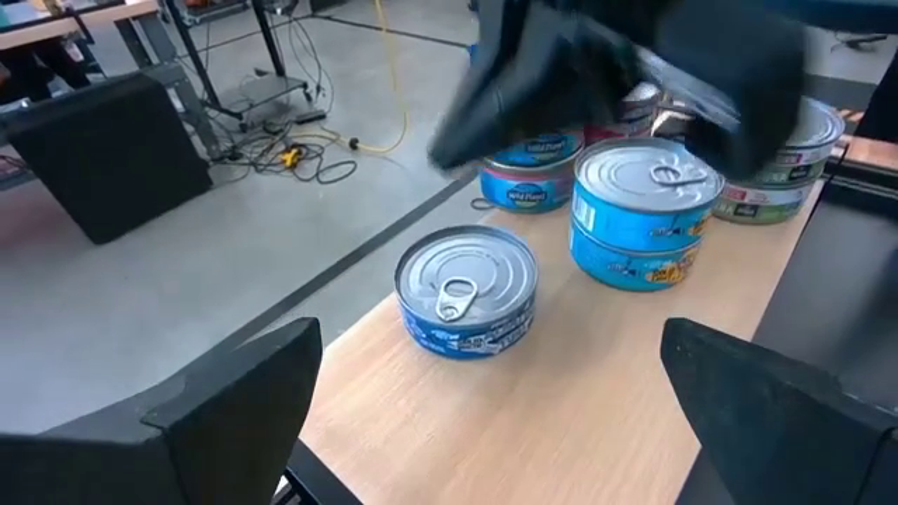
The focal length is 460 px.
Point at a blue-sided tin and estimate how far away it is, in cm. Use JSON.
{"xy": [466, 272], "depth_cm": 27.2}
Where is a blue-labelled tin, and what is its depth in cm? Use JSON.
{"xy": [647, 188], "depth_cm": 26.4}
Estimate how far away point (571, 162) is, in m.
0.330
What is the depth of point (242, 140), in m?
2.688
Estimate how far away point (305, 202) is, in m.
2.160
